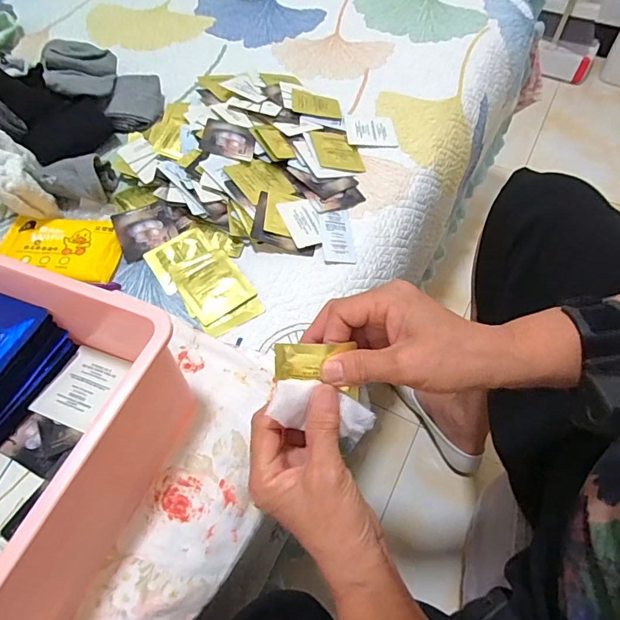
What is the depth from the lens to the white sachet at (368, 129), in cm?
58.5
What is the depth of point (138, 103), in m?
0.581
